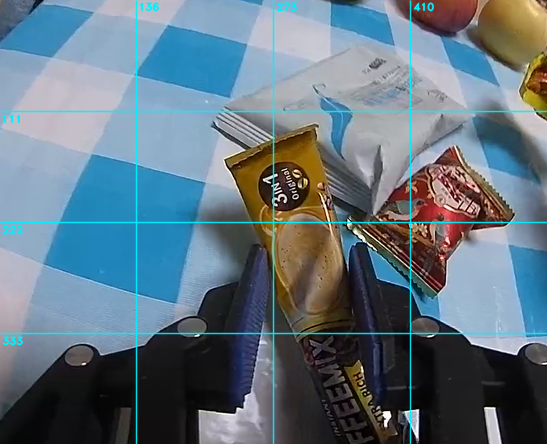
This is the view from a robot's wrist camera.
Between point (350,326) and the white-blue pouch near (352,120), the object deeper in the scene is the white-blue pouch near (352,120).
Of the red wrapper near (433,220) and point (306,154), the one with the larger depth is the red wrapper near (433,220).
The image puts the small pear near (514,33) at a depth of 28.1 cm.
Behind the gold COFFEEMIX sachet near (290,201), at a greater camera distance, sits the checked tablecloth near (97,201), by 2.2 cm.
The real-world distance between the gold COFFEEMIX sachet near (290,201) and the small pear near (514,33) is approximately 32.2 cm.
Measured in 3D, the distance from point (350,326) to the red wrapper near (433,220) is 7.2 cm.
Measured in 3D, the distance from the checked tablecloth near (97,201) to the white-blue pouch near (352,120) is 12.0 cm.
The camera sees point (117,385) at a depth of 7.2 cm.
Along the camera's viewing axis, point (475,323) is 15.9 cm out.
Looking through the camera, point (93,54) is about 19.0 cm away.
